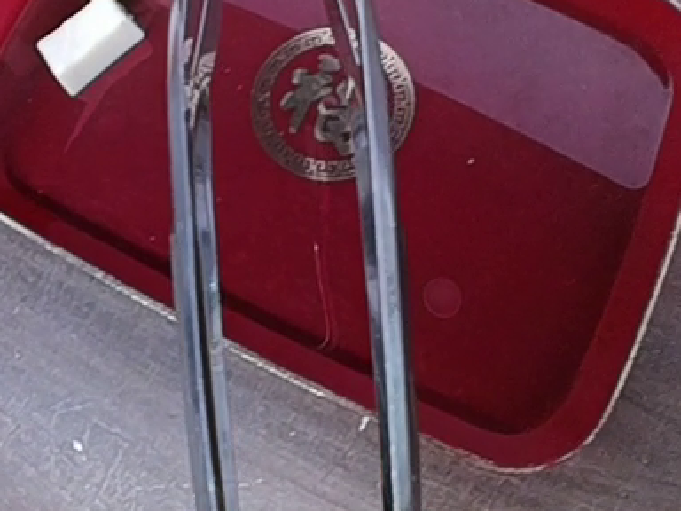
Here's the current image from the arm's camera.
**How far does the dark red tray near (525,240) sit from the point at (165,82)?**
134 millimetres

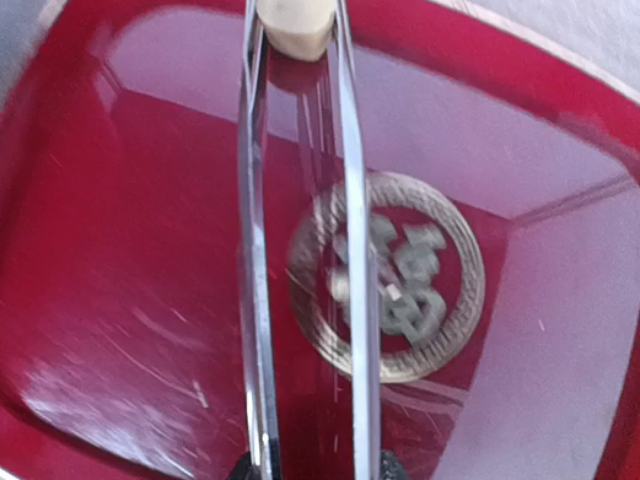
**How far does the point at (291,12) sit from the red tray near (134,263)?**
80 millimetres

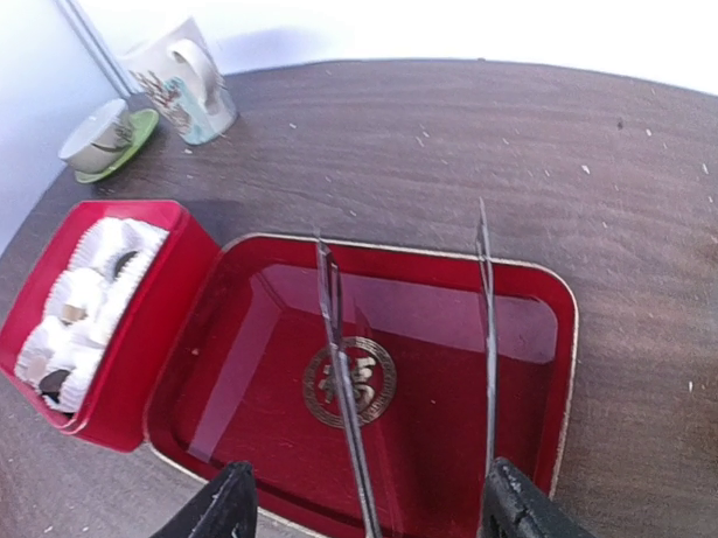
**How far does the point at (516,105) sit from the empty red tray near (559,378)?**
248 millimetres

